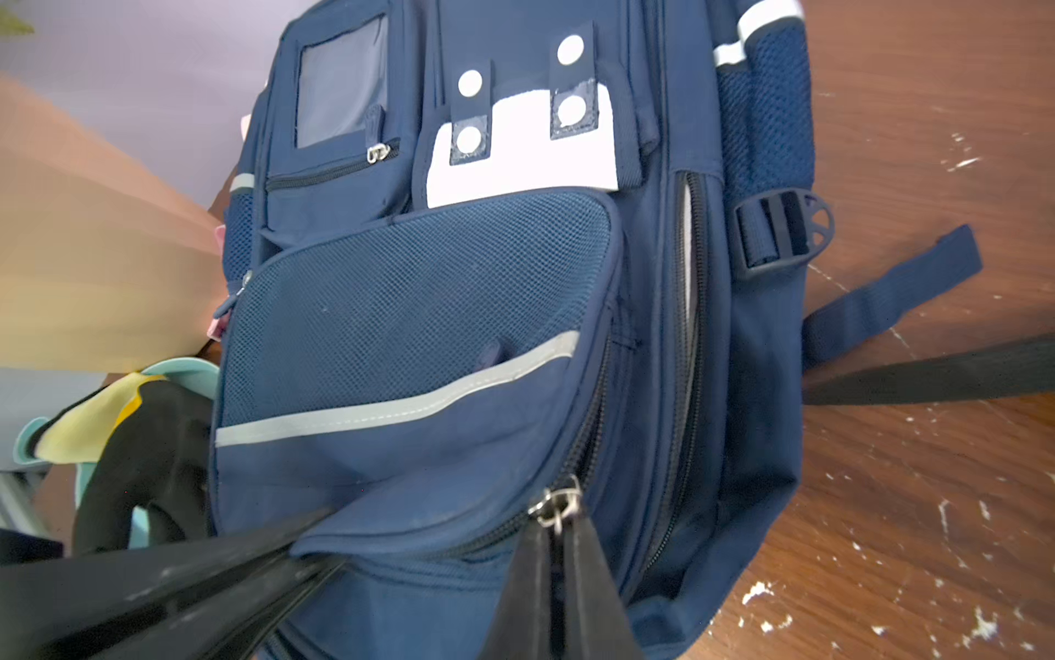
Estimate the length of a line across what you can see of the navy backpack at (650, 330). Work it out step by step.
Actual size: about 37.5 cm
Endpoints: (226, 330), (883, 330)
Size in pixels = 883 - 226 = 657 px
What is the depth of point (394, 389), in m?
0.149
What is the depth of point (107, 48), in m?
0.438
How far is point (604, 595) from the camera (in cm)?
6.7
